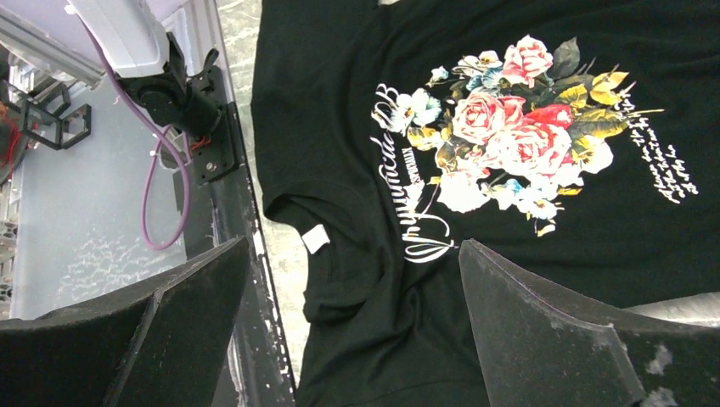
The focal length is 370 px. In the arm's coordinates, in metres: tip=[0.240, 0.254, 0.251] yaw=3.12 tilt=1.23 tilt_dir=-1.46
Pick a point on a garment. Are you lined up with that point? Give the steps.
Garment: at (503, 123)
Going straight down, the gripper lands at: (451, 296)
Gap right in the picture ≈ 0.069 m
Gap up in the picture ≈ 0.176 m
Picture right, in the arm's axes = (cos(yaw), sin(yaw)) = (cos(3.12), sin(3.12)) = (-1.000, 0.022)
Picture up, in the arm's axes = (-sin(yaw), cos(yaw)) = (-0.022, -1.000)
Move = gap right · picture right + gap up · picture up = 0.069 · (-1.000, 0.022) + 0.176 · (-0.022, -1.000) = (-0.073, -0.174) m
Goal = tip + move = (0.240, 0.254) + (-0.073, -0.174) = (0.167, 0.080) m
Length of the move = √((-0.073)² + (-0.174)²) = 0.189 m
Lined up (within 0.02 m)? 0.189 ≥ 0.02, so no
